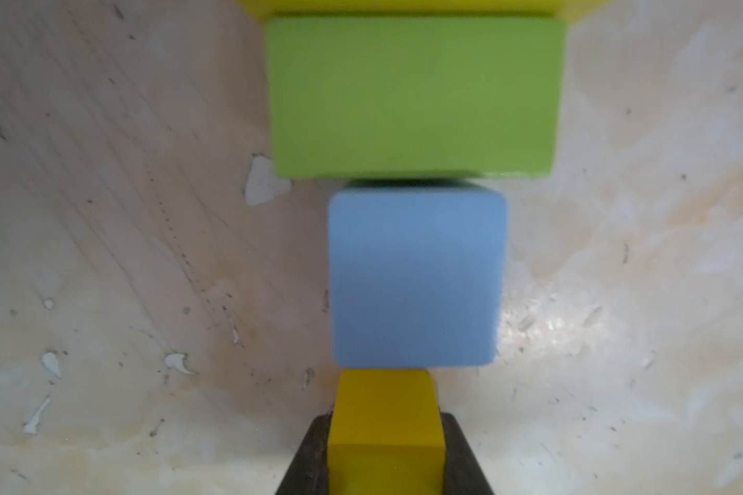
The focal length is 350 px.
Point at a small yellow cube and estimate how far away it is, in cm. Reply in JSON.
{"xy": [385, 442], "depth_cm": 7.0}
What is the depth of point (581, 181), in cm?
8.5
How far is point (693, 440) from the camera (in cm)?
10.1
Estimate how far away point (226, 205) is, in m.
0.09
